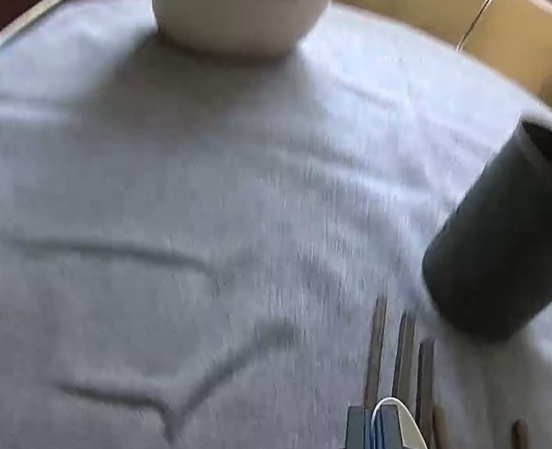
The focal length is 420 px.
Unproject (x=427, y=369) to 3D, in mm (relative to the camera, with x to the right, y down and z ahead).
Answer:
(72, 69, 184)

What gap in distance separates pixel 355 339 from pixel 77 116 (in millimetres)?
225

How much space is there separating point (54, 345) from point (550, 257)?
0.216 meters

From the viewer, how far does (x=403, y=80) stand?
0.408 metres

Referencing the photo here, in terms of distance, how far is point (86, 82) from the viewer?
0.284 meters

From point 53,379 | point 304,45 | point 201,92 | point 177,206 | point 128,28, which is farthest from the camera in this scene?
point 304,45

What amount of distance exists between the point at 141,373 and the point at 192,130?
161 mm

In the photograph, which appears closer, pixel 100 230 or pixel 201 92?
pixel 100 230

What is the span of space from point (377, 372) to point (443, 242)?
3.15 inches

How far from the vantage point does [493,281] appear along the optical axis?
0.591 ft

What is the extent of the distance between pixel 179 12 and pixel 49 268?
23.3 centimetres

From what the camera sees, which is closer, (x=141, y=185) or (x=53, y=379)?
(x=53, y=379)

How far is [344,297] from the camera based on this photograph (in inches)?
8.01

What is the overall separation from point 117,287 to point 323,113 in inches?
8.04

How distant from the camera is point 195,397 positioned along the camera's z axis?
0.508 feet

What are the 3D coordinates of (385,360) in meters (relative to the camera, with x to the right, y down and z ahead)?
(0.050, 0.062, 0.183)

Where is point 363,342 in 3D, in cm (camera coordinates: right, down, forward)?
(4.0, 5.4, 18.7)

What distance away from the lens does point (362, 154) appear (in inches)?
11.46

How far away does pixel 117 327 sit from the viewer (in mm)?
168

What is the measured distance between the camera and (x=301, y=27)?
1.127 ft

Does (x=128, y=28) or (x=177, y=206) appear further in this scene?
(x=128, y=28)

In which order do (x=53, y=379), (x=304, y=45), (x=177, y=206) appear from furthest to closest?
1. (x=304, y=45)
2. (x=177, y=206)
3. (x=53, y=379)

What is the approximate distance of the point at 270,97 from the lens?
1.034ft
